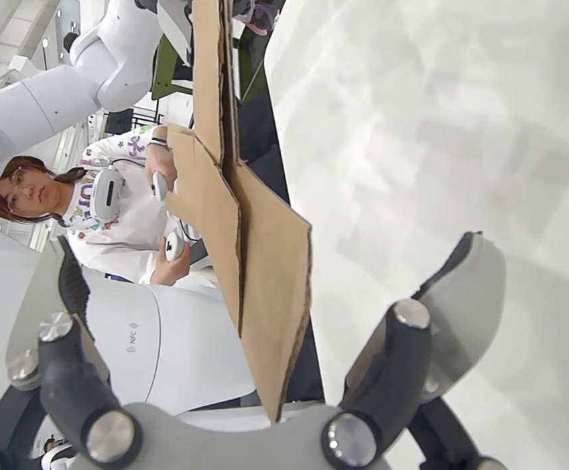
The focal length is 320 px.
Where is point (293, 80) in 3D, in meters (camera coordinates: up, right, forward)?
(0.239, 0.012, 0.481)

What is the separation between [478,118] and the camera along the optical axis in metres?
0.23

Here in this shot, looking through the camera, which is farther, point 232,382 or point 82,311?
point 232,382

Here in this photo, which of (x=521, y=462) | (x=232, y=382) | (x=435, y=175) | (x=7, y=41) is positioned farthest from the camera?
(x=7, y=41)

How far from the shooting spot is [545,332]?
7.28 inches

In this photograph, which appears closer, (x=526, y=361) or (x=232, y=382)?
(x=526, y=361)

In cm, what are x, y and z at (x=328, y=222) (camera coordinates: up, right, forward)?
(1.6, 4.9, 38.8)

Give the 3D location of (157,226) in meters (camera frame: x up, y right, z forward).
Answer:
(0.027, -0.390, 0.926)

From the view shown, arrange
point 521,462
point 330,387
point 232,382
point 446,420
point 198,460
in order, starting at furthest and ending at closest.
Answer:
point 232,382 → point 330,387 → point 521,462 → point 446,420 → point 198,460

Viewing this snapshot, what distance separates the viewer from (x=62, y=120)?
417 mm

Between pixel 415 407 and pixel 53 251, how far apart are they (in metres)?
0.11

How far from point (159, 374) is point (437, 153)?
40.3 centimetres

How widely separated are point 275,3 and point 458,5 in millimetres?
996

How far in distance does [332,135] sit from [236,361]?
0.34 m

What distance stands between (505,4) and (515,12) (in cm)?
1.1

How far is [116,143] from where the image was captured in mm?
917

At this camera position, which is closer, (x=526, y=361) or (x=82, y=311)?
(x=82, y=311)

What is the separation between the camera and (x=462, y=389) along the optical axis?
228 millimetres

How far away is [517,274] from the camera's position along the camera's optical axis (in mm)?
201

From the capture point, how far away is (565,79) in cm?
17.8

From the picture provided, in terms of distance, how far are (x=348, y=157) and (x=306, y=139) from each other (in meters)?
0.10

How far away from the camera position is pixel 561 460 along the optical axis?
0.17m

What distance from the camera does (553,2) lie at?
0.18m
